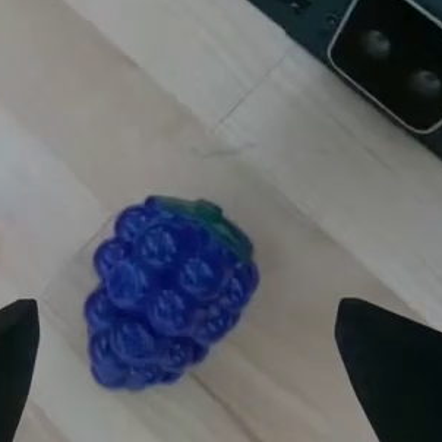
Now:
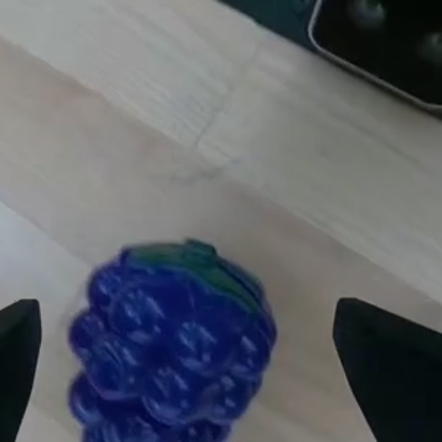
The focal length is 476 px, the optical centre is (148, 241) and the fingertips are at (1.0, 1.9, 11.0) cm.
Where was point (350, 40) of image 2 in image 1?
[359, 63]
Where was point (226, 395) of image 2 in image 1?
[210, 321]
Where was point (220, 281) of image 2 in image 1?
[222, 233]
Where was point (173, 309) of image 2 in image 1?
[184, 247]
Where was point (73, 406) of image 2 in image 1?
[88, 314]
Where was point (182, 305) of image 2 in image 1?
[191, 245]
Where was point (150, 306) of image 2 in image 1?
[166, 241]
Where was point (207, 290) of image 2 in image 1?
[212, 237]
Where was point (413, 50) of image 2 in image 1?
[405, 81]
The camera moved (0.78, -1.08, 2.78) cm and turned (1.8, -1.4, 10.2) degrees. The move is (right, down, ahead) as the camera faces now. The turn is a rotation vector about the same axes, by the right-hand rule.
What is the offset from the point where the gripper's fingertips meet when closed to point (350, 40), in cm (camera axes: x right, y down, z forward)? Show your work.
Same point in image 1: (359, 63)
Lens distortion: small
With the camera's turn undone = (359, 63) rotated by (-1.8, 1.4, -10.2) degrees = (337, 43)
Parallax in x = 337 − 350 = -13 px
Pixels from centre = 337 − 148 = 189 px
Depth = (focal length × move right − pixels from centre × move ahead) / parallax = (476 × 0.78 − 189 × 2.78) / (-13) = (371.28 − 525.42) / (-13) = -154.14 / (-13) = 11.9 cm
Right of the camera ≈ 5.1 cm
Down from the camera ≈ -5.1 cm
From the fingertips = (right, down, depth) − fingertips = (5.1, -5.1, 11.9) − (1.0, 1.9, 11.0) = (4.1, -7.0, 0.9) cm
If I closed now, would that point be between the fingertips? no
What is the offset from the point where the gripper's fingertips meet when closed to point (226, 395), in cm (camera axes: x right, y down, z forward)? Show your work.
Same point in image 1: (210, 321)
Lens distortion: small
With the camera's turn undone = (210, 321) rotated by (-1.8, 1.4, -10.2) degrees = (237, 323)
Parallax in y = 323 − 395 = -72 px
Pixels from centre = 323 − 241 = 82 px
Depth = (focal length × move down − pixels from centre × move ahead) / parallax = (476 × (-1.08) − 82 × 2.78) / (-72) = (-514.08 − 227.96) / (-72) = -742.04 / (-72) = 10.3 cm
Right of the camera = (x − centre x) × depth / focal length = (226 − 148) × 10.3 / 476 = 1.7 cm
Down from the camera = (y − centre y) × depth / focal length = (395 − 241) × 10.3 / 476 = 3.3 cm
From the fingertips = (right, down, depth) − fingertips = (1.7, 3.3, 10.3) − (1.0, 1.9, 11.0) = (0.7, 1.4, -0.7) cm
If I closed now, would that point be between the fingertips? maybe
